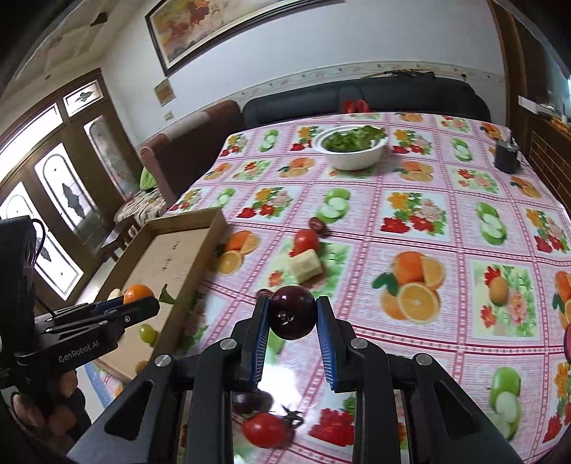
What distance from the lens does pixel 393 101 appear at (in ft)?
3.458

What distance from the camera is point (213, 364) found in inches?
2.50

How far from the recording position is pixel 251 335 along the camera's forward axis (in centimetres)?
8.2

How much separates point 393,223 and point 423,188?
0.102 meters

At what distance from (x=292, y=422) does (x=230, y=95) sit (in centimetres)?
224.5

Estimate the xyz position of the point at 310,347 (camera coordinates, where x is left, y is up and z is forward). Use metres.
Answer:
(-0.018, -0.094, 0.189)

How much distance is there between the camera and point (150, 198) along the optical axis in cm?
190.0

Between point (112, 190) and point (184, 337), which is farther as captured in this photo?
point (112, 190)

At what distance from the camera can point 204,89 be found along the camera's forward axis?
1.655m

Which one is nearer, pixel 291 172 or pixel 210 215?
pixel 210 215

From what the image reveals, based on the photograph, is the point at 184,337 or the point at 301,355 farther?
the point at 184,337

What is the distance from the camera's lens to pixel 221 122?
1540 millimetres

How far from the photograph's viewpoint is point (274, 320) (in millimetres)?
110

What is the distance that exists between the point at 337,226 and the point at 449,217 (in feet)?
0.537

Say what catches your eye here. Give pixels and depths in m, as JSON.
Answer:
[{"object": "plum", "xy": [292, 312], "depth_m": 0.110}]

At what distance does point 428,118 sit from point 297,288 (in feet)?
1.851

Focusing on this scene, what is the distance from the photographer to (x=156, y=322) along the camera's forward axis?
24.2cm

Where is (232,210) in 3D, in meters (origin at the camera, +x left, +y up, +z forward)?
(0.112, 0.068, 0.406)
